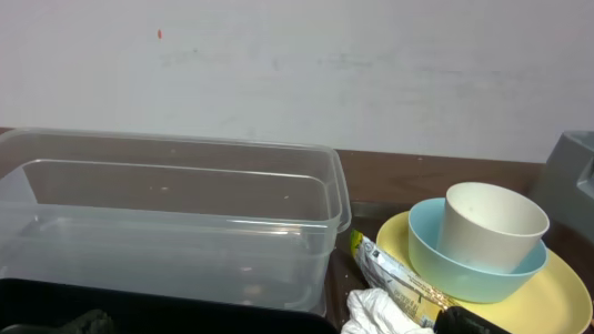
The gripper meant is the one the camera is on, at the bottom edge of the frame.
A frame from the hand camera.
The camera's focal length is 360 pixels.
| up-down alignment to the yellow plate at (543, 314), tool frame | 15.0 centimeters down. |
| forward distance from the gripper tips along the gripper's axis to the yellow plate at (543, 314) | 16.1 centimeters. |
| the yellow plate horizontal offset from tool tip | 23.1 centimeters to the right. |
